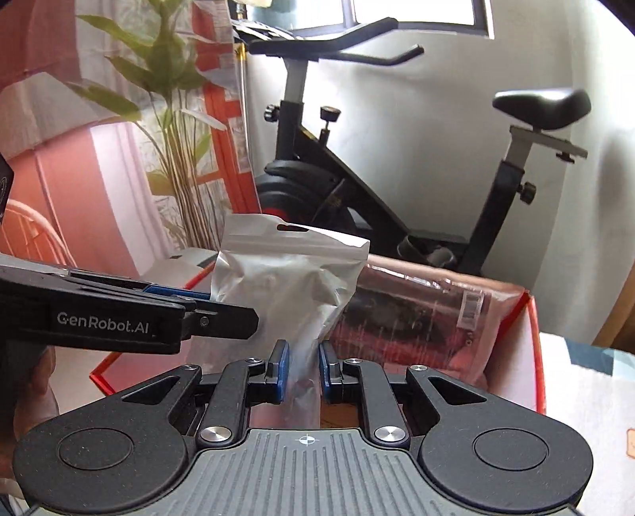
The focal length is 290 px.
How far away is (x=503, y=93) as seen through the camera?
0.440 m

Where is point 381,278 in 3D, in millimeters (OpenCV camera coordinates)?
(68, 1, 254)

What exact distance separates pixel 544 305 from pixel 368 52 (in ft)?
3.300

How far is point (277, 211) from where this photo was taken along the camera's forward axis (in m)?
0.902

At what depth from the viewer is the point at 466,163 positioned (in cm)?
79.6

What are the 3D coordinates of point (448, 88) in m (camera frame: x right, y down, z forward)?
(0.447, -0.582, 0.694)

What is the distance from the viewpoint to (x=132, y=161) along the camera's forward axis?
18.13 inches

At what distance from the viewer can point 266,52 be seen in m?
0.467

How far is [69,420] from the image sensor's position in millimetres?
49

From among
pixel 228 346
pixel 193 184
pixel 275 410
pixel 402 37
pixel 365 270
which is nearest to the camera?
pixel 275 410

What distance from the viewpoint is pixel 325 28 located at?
83.9 centimetres

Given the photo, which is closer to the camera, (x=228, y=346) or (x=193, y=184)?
(x=228, y=346)

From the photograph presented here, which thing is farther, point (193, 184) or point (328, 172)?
point (328, 172)

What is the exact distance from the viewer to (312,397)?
0.455ft

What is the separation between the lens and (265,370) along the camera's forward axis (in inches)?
3.88

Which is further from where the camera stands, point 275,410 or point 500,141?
point 500,141

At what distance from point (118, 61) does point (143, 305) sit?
54.6cm

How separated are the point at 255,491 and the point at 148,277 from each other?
1.878 ft

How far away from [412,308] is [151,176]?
0.527 metres

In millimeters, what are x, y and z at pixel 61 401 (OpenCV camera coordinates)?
(-344, 177, 289)

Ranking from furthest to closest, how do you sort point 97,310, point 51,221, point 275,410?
point 51,221, point 275,410, point 97,310

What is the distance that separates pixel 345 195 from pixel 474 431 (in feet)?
2.506

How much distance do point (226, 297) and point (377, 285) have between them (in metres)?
0.138
